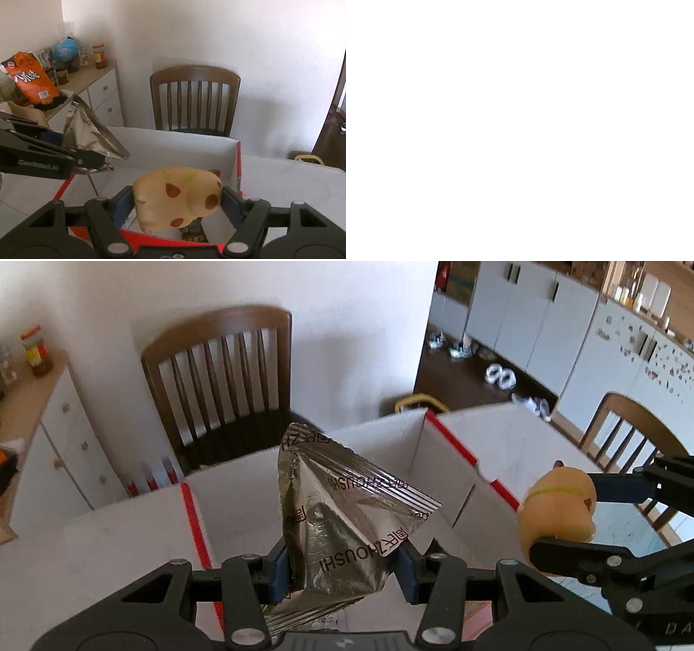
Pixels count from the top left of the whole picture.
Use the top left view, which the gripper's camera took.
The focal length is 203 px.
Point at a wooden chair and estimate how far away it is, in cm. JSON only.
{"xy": [199, 74], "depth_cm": 95.5}
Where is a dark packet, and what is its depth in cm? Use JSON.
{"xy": [194, 234], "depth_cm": 30.0}
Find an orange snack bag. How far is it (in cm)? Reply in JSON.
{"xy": [30, 80], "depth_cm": 53.9}
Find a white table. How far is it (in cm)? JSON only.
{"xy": [292, 183], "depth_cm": 41.2}
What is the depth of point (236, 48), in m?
0.895
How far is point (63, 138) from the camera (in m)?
0.213
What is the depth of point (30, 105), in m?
0.608
